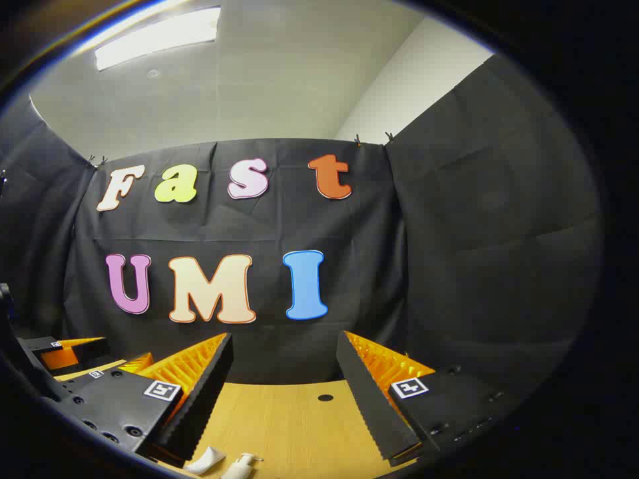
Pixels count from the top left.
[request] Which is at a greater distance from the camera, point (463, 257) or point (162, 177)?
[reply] point (162, 177)
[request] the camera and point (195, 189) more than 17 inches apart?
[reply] yes
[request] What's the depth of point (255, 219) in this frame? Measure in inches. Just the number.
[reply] 36.1
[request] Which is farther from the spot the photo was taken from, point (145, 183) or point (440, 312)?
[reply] point (145, 183)
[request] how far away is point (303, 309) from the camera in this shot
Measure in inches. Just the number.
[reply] 32.1
